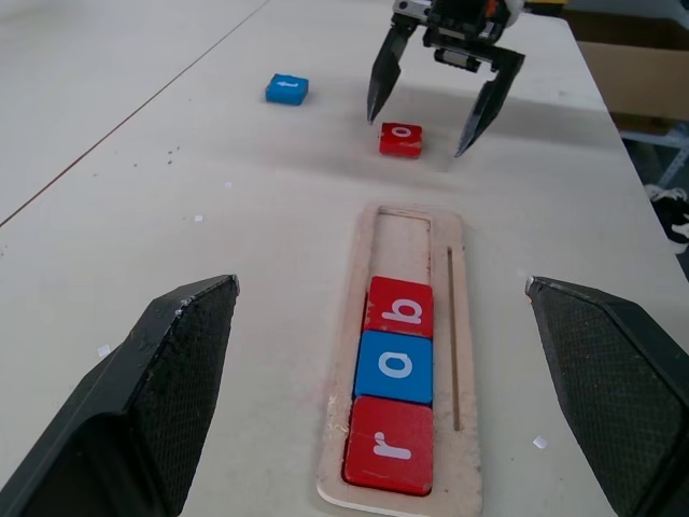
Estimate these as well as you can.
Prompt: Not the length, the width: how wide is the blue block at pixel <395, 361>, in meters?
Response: 0.031

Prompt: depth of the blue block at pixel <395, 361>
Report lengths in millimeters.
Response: 181

